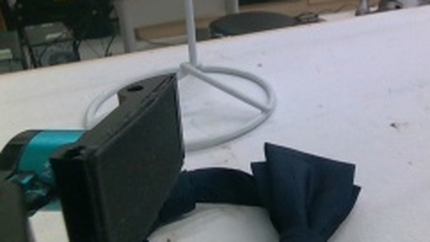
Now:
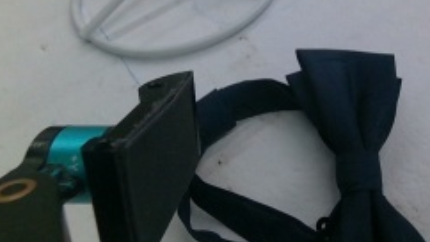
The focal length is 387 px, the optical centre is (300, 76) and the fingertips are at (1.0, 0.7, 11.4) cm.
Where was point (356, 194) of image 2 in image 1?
out of view
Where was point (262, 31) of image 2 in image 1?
[244, 144]
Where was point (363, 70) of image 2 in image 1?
[323, 169]
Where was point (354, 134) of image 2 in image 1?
[300, 213]
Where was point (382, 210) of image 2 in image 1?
out of view
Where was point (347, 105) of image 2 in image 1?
[300, 191]
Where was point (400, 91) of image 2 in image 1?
[358, 198]
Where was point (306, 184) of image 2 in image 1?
out of view
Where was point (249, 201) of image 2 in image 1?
out of view
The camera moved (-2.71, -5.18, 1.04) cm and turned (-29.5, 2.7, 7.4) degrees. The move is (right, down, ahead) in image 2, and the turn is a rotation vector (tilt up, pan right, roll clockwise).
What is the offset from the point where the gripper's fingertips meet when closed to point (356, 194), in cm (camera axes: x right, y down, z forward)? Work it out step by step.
Match in image 1: out of view, so can't triangulate
Depth by eye ≈ 14.3 cm
Right of the camera = (x − centre x) × depth / focal length = (356 − 300) × 14.3 / 387 = 2.1 cm
Down from the camera = (y − centre y) × depth / focal length = (194 − 76) × 14.3 / 387 = 4.4 cm
Offset = (right, down, depth) − fingertips = (2.1, 4.4, 14.3) − (1.0, 0.7, 11.4) = (1.1, 3.7, 2.9) cm
Between the fingers? no
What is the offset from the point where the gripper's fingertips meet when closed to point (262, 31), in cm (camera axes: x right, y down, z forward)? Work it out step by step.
Match in image 1: (244, 144)
Lens distortion: small
Corrected for the turn = (244, 144) rotated by (29.5, -2.7, -7.4) degrees = (218, -52)
Disparity in y = -52 − 31 = -83 px
Pixels from centre = -52 − 76 = -128 px
Depth = (focal length × move down − pixels from centre × move ahead) / disparity = (387 × (-5.18) − (-128) × 1.04) / (-83) = (-2004.66 − (-133.12)) / (-83) = -1871.54 / (-83) = 22.5 cm
Right of the camera = (x − centre x) × depth / focal length = (262 − 300) × 22.5 / 387 = -2.2 cm
Down from the camera = (y − centre y) × depth / focal length = (31 − 76) × 22.5 / 387 = -2.6 cm
Offset = (right, down, depth) − fingertips = (-2.2, -2.6, 22.5) − (1.0, 0.7, 11.4) = (-3.2, -3.3, 11.1) cm
Between the fingers? no
